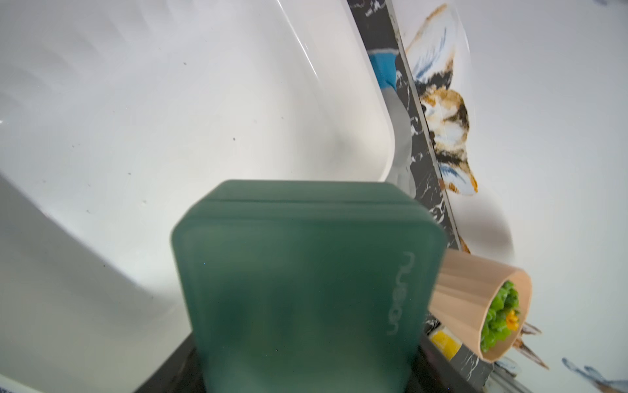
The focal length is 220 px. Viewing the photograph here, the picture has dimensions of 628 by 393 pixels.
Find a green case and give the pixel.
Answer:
[298,289]

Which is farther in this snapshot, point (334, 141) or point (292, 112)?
point (334, 141)

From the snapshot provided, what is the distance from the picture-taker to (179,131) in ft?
0.70

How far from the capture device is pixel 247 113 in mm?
234

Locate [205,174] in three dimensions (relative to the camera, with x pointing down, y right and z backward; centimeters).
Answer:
(-1.7, -10.6, -22.9)

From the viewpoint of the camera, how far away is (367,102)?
0.768 feet

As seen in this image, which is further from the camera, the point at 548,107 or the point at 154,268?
the point at 548,107

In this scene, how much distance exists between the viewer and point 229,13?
8.35 inches

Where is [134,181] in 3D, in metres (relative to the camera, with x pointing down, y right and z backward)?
(-0.009, -0.161, -0.205)

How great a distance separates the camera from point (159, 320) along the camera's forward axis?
23.7 centimetres

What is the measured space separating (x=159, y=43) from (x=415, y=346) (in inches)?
10.53

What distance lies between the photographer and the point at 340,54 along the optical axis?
8.80 inches

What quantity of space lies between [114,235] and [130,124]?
0.10m

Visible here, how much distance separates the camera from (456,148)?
373mm

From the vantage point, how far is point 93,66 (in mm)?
180

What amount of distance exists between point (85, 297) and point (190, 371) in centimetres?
22.1

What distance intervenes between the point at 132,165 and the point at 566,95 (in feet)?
1.50

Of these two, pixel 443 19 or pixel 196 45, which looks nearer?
pixel 196 45
